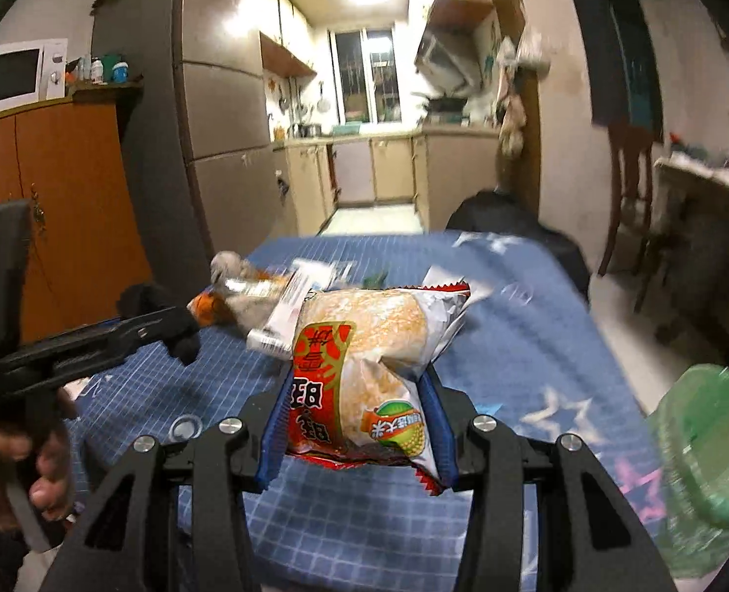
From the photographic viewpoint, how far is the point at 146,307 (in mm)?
178

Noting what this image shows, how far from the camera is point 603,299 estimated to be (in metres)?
1.181

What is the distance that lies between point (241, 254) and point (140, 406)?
35.88 inches

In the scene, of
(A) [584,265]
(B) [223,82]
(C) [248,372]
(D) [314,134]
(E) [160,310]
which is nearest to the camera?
(E) [160,310]

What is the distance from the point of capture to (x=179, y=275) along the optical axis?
3.135 feet

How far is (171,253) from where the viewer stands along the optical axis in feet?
2.997

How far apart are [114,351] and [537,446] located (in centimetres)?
20.4

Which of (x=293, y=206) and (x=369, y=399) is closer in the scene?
(x=369, y=399)

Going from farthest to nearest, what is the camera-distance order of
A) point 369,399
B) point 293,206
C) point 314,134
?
point 314,134, point 293,206, point 369,399

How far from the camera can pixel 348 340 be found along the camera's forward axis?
0.095 metres

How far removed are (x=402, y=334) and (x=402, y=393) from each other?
19 mm

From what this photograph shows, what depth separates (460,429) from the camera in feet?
0.239

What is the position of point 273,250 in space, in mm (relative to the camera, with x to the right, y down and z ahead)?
(-188, -95, 598)

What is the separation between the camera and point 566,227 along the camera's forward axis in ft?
4.382

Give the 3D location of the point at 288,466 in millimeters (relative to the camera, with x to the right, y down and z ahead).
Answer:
(-57, 128, 195)

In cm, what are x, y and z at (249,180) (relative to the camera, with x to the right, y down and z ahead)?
(-45.9, -46.1, 108.3)

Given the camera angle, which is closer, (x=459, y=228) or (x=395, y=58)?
(x=459, y=228)

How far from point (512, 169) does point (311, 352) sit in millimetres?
1719

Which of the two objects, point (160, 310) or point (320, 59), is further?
point (320, 59)

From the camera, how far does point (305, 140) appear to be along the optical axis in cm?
193.4

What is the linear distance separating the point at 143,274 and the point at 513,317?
1078 mm

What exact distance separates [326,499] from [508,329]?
0.800ft

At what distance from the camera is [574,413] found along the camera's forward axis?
19.2cm
